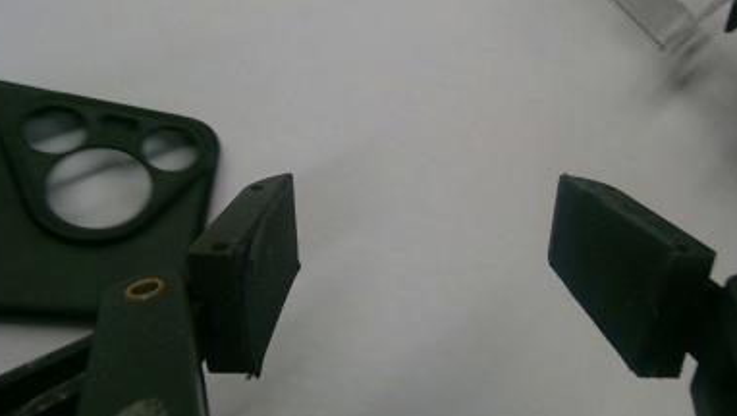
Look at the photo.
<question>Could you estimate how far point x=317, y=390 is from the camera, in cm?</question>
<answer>Its depth is about 14.9 cm.</answer>
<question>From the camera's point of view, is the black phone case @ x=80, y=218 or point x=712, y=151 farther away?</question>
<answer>Probably point x=712, y=151.</answer>
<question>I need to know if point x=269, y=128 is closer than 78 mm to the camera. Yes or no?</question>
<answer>No</answer>
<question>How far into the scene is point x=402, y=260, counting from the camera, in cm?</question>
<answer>It's 17.9 cm away.</answer>
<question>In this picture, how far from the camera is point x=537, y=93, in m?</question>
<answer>Close to 0.253 m.</answer>
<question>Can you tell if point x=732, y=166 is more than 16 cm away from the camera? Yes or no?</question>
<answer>Yes</answer>
